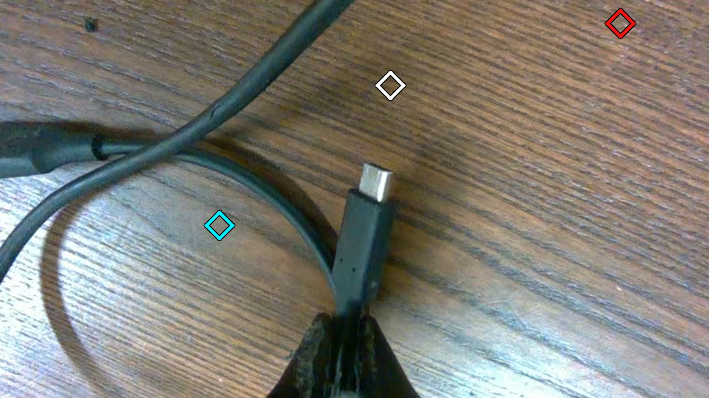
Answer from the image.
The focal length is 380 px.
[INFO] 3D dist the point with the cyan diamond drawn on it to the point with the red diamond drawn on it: 11.1 centimeters
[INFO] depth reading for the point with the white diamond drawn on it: 9.3 centimeters
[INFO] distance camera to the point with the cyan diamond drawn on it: 9.9 centimeters
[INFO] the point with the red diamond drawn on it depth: 8.9 centimeters
